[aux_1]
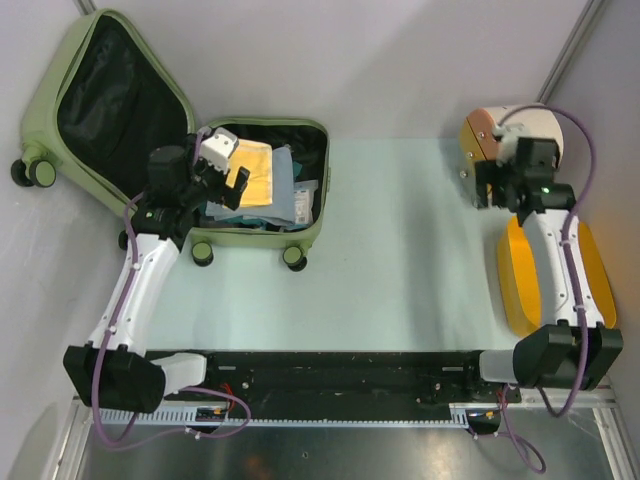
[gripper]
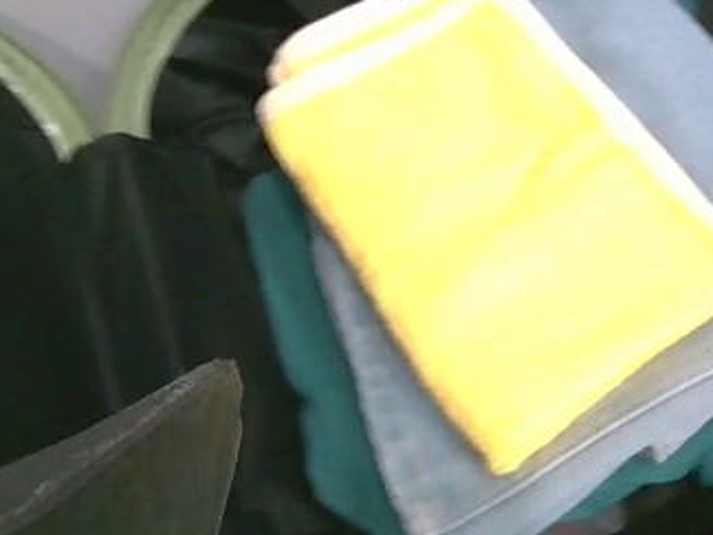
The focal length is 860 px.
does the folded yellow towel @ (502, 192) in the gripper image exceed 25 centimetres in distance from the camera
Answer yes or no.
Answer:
Yes
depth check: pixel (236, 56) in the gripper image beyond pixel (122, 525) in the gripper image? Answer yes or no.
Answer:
Yes
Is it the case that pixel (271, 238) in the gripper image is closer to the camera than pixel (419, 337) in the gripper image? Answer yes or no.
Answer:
No
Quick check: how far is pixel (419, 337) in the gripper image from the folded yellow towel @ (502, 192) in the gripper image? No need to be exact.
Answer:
7 centimetres
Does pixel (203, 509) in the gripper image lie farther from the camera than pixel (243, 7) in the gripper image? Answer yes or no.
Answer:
No
